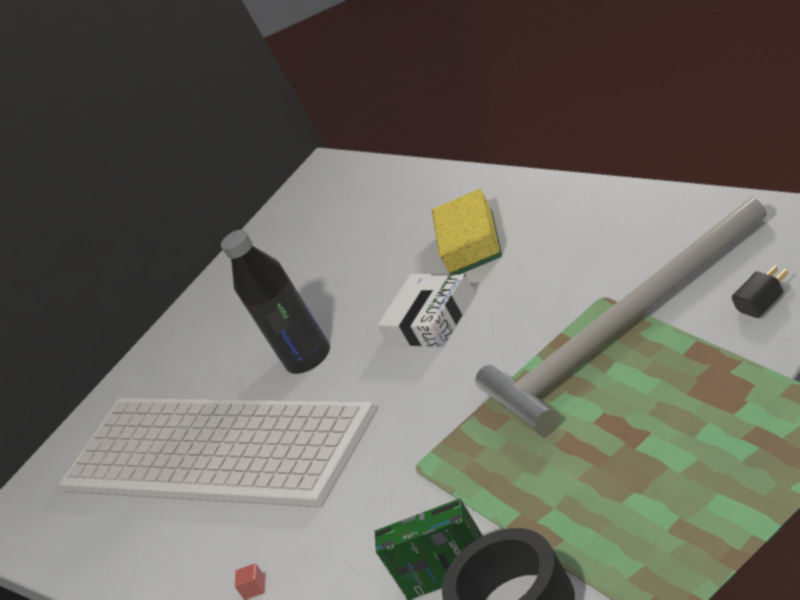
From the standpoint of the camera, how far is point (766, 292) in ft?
5.31

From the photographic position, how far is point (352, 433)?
1740 mm

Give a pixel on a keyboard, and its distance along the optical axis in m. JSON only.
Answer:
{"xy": [221, 449], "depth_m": 1.809}

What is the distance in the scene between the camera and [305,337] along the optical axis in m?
1.86

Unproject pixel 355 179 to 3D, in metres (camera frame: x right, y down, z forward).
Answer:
(-0.055, -0.148, 2.136)

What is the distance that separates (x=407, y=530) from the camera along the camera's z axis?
59.53 inches

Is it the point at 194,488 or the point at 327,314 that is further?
the point at 327,314

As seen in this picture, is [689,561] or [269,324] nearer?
[689,561]

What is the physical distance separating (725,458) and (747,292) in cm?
19.1

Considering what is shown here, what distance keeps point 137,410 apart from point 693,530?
718 mm

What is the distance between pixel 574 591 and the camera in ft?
4.82

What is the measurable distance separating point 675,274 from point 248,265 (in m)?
0.44

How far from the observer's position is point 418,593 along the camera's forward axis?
1.54 meters

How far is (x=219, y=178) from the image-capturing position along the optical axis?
6.988 feet

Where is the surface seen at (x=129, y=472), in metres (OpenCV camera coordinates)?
(-0.287, 0.183, 1.849)

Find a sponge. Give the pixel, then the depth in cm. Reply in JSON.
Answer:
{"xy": [466, 233], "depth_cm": 187.9}

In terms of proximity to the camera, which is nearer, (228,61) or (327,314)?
(327,314)

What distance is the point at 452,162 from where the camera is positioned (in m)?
2.07

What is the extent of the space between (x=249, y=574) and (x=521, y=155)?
170.1cm
